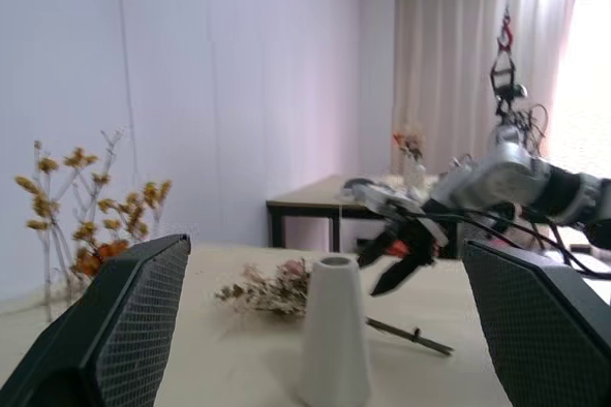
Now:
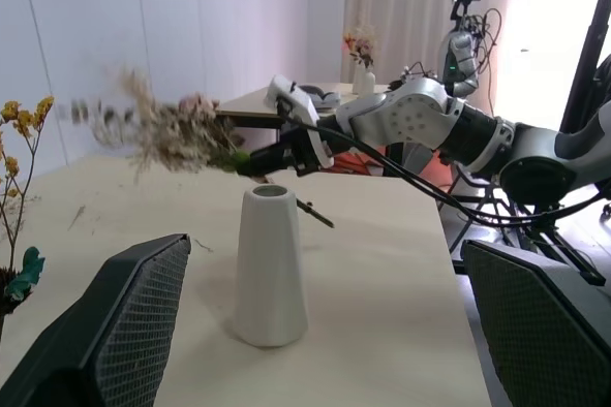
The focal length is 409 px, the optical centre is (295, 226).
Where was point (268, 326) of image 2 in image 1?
[331, 392]
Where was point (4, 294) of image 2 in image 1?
hidden
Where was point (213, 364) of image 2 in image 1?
out of view
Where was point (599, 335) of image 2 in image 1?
on the gripper
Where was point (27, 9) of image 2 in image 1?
[128, 117]
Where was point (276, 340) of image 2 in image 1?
[339, 406]
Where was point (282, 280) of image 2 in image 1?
[346, 345]
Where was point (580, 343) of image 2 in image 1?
on the gripper
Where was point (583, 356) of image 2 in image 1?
on the gripper
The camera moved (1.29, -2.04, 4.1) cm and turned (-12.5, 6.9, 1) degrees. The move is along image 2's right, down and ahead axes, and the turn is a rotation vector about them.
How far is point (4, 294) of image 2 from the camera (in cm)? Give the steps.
Match in image 1: hidden, so can't triangulate
Depth ≈ 19.0 cm
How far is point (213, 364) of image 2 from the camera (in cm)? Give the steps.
Match in image 1: out of view, so can't triangulate
Depth ≈ 35.2 cm
